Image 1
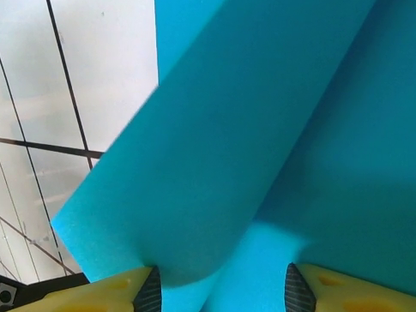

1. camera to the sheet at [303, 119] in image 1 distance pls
about 0.077 m
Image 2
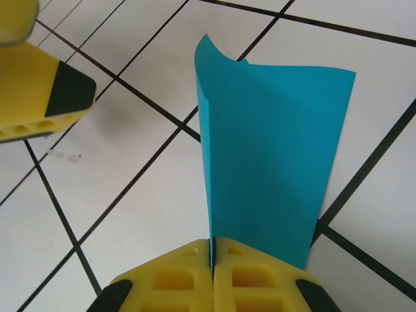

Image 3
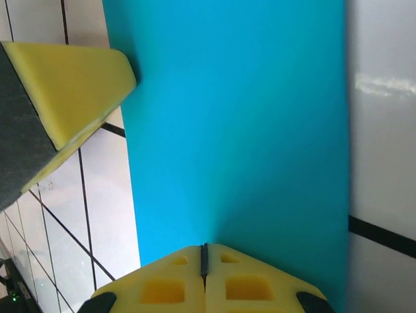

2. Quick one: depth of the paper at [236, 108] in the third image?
about 0.082 m
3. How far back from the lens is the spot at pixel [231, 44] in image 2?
about 0.180 m
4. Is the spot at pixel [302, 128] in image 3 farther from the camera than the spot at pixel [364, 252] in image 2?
no
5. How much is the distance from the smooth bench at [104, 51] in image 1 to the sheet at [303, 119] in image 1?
about 0.090 m
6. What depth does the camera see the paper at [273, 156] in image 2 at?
about 0.128 m
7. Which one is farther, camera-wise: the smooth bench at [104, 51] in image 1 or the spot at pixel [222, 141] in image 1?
the smooth bench at [104, 51] in image 1
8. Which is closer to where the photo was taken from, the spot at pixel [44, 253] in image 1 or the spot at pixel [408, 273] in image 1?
the spot at pixel [408, 273] in image 1
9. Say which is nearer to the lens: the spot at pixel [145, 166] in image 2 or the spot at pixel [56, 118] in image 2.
the spot at pixel [56, 118] in image 2
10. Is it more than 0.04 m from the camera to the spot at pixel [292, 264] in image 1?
yes
